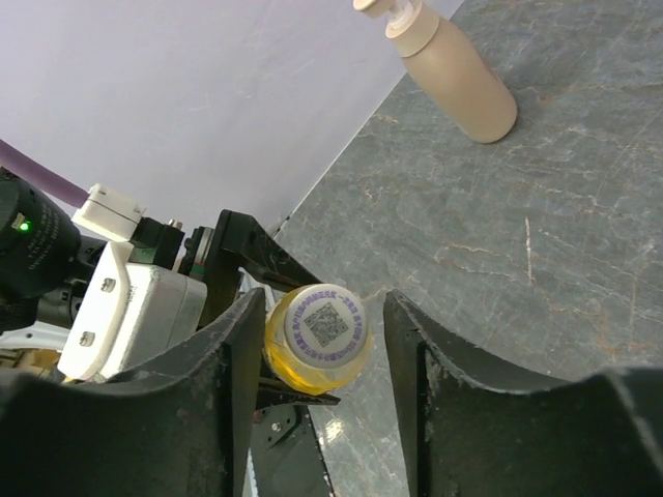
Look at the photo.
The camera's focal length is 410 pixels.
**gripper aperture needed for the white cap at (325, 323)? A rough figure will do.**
1 inch

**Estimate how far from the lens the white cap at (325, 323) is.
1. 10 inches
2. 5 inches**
2

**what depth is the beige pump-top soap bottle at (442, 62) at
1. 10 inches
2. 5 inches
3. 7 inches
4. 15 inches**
4

